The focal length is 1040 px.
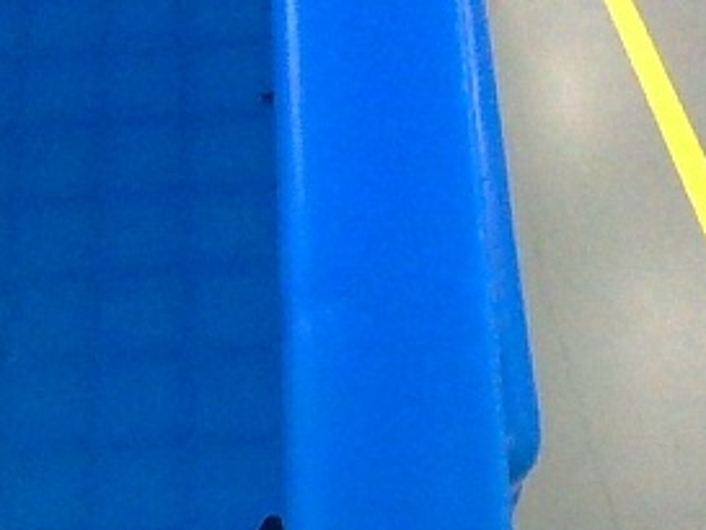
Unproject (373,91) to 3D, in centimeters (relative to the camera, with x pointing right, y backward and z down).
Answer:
(0.1, -8.0, -1.3)

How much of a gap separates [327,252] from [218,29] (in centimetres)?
21.0

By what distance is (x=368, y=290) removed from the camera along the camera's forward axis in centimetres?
7.4

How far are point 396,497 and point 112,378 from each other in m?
0.18

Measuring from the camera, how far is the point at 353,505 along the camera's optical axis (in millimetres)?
70

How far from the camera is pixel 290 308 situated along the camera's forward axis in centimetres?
7.4

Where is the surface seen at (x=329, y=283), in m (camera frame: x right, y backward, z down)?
(-0.002, -0.074, 0.001)

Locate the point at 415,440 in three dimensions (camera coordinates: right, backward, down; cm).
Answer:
(0.4, -7.1, 1.2)

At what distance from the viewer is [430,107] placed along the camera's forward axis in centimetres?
8.0

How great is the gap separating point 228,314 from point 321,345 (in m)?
0.17

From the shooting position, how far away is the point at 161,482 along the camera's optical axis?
227 mm

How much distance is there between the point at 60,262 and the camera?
248 millimetres

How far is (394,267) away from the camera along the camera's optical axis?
7.5 cm

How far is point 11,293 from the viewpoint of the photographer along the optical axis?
244mm

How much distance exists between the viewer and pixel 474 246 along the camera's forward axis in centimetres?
7.6
